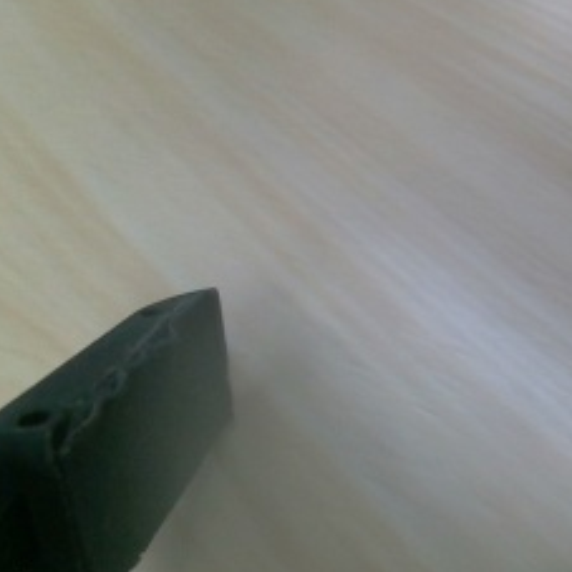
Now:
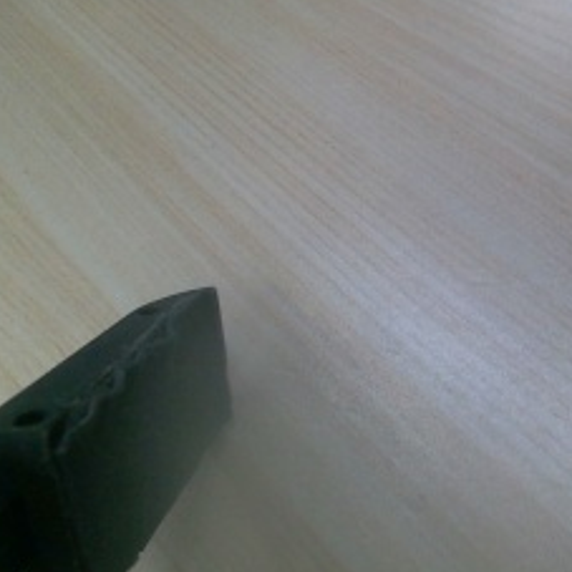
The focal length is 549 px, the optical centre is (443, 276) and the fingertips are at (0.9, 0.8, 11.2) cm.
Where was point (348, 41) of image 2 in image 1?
[406, 41]
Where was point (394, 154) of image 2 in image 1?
[451, 152]
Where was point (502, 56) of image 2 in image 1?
[559, 57]
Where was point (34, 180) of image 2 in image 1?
[98, 174]
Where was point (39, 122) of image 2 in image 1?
[103, 117]
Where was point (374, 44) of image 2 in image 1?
[431, 44]
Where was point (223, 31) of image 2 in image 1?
[281, 30]
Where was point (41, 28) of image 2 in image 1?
[103, 25]
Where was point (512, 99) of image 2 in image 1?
[569, 99]
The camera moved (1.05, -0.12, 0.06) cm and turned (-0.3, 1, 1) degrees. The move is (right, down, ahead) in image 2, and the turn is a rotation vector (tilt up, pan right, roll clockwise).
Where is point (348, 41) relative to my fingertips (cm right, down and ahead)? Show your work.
In image 1: (406, 41)
Lens distortion: small
Corrected for the turn = (406, 41) rotated by (0.3, -1, -1) degrees = (392, 38)
Disparity in x = 392 - 348 = 44 px
Pixels from centre = 392 - 443 = -51 px
Depth = (focal length × move right - pixels from centre × move ahead) / disparity = (549 × 1.05 - (-51) × 0.06) / 44 = (576.45 - (-3.06)) / 44 = 579.51 / 44 = 13.2 cm
Right of the camera = (x - centre x) × depth / focal length = (348 - 443) × 13.2 / 549 = -2.3 cm
Down from the camera = (y - centre y) × depth / focal length = (41 - 276) × 13.2 / 549 = -5.7 cm
From the fingertips = (right, down, depth) - fingertips = (-2.3, -5.7, 13.2) - (0.9, 0.8, 11.2) = (-3.2, -6.5, 2.0) cm
Between the fingers? no
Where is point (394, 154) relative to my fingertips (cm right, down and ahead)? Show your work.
In image 1: (451, 152)
Lens distortion: small
Corrected for the turn = (451, 152) rotated by (0.3, -1, -1) degrees = (439, 149)
Disparity in x = 439 - 394 = 45 px
Pixels from centre = 439 - 443 = -4 px
Depth = (focal length × move right - pixels from centre × move ahead) / disparity = (549 × 1.05 - (-4) × 0.06) / 45 = (576.45 - (-0.24)) / 45 = 576.69 / 45 = 12.8 cm
Right of the camera = (x - centre x) × depth / focal length = (394 - 443) × 12.8 / 549 = -1.1 cm
Down from the camera = (y - centre y) × depth / focal length = (154 - 276) × 12.8 / 549 = -2.8 cm
From the fingertips = (right, down, depth) - fingertips = (-1.1, -2.8, 12.8) - (0.9, 0.8, 11.2) = (-2.0, -3.6, 1.6) cm
Between the fingers? no
